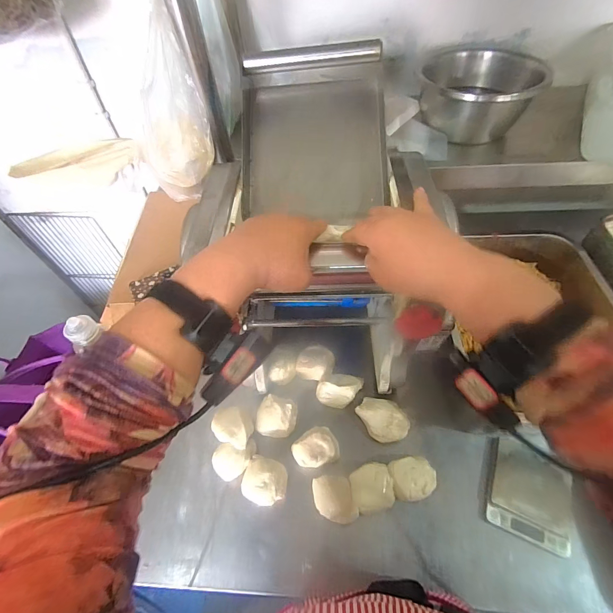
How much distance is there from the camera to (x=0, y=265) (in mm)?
975

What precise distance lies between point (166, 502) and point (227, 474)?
11.4 cm

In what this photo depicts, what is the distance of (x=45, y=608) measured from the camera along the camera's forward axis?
155 millimetres

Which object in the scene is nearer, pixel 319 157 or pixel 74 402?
pixel 74 402

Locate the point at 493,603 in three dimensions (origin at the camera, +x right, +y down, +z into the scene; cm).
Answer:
(24.6, 39.2, 45.5)

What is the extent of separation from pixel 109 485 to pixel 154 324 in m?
0.103

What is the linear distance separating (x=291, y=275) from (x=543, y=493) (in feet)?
1.671

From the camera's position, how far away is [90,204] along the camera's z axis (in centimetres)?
87.0

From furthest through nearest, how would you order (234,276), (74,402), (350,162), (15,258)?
(15,258), (350,162), (234,276), (74,402)

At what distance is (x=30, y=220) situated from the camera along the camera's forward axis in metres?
0.960

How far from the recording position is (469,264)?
0.791 ft

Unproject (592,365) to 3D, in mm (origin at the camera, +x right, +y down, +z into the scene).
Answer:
(171, 35, 203)

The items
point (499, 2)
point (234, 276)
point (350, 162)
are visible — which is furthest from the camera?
point (499, 2)

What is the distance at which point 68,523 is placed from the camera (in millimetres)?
181

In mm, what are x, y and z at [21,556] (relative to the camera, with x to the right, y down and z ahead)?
(-143, 124, 164)

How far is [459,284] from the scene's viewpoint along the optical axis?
0.243 m

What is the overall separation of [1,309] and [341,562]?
1213 mm

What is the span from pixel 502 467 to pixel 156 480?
21.67 inches

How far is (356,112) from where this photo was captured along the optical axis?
443mm

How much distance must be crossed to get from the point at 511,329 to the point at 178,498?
54.5 centimetres

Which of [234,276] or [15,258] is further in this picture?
[15,258]

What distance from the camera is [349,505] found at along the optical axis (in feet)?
1.568
